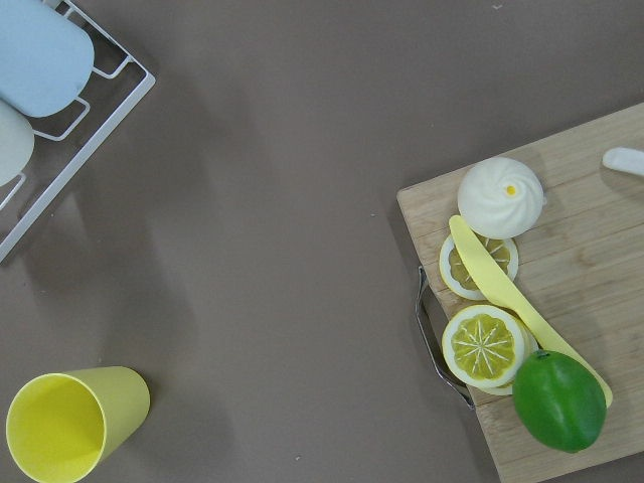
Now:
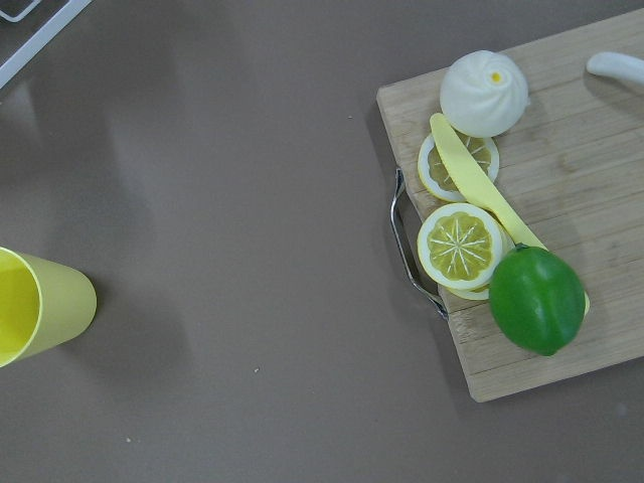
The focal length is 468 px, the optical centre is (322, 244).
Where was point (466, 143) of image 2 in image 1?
[485, 243]
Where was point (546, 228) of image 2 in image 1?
[568, 322]
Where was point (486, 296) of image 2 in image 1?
[510, 391]
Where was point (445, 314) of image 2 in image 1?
[472, 406]
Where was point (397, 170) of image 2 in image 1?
[420, 268]
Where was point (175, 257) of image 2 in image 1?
[218, 354]
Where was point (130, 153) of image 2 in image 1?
[171, 257]
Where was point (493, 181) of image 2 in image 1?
[513, 279]
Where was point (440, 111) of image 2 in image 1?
[458, 212]
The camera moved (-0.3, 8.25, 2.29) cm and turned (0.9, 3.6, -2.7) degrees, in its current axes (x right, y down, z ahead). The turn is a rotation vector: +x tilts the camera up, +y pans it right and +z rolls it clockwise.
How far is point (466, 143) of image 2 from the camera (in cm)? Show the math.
In image 1: (485, 243)
Lens distortion: small
Corrected for the turn = (485, 243) rotated by (-0.9, -3.6, 2.7) degrees = (452, 257)
Parallax in y = 257 - 143 = 114 px
Pixels from centre = 257 - 244 = 13 px
Depth = (focal length × move down - pixels from centre × move ahead) / parallax = (468 × 8.25 - 13 × 2.29) / 114 = (3861 - 29.77) / 114 = 3831.23 / 114 = 33.6 cm
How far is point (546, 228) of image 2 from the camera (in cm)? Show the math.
In image 1: (568, 322)
Lens distortion: small
Corrected for the turn = (568, 322) rotated by (-0.9, -3.6, 2.7) degrees = (528, 338)
Parallax in y = 338 - 228 = 110 px
Pixels from centre = 338 - 244 = 94 px
Depth = (focal length × move down - pixels from centre × move ahead) / parallax = (468 × 8.25 - 94 × 2.29) / 110 = (3861 - 215.26) / 110 = 3645.74 / 110 = 33.1 cm
